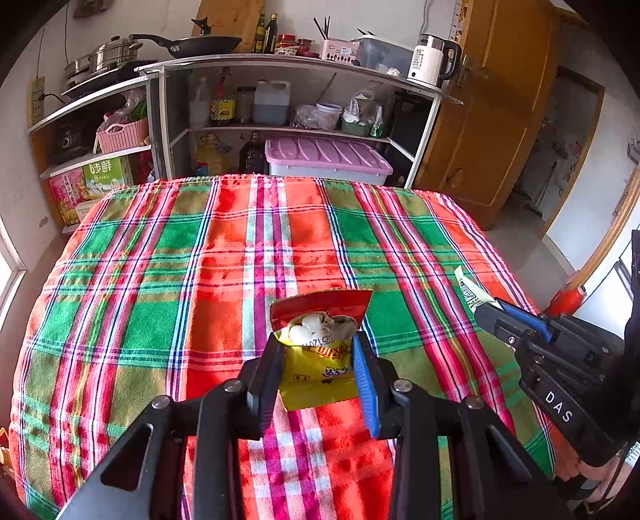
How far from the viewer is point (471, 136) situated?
905mm

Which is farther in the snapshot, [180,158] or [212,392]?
[180,158]

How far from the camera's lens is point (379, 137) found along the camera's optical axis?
1069mm

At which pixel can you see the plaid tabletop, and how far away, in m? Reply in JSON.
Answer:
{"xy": [160, 280], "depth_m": 0.177}

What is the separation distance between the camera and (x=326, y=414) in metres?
0.131

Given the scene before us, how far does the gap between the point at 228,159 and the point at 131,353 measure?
114.2 cm

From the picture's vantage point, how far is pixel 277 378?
9.2 cm

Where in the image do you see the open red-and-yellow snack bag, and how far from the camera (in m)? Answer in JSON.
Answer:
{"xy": [320, 344], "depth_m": 0.105}

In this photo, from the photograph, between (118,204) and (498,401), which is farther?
(118,204)

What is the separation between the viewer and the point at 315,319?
111 millimetres

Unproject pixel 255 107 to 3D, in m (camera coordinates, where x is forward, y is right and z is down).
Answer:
(0.870, -0.264, -0.735)

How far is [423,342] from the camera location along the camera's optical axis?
0.180 m

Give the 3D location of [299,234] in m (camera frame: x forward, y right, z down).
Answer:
(0.240, -0.017, -0.040)

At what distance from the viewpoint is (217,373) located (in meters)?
0.138

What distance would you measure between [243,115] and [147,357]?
111.7 cm

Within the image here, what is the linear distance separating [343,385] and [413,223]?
0.823 feet

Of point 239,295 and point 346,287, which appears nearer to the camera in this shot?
point 239,295

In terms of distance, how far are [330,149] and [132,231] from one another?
96.4cm

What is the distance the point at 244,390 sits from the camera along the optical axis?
0.236 feet
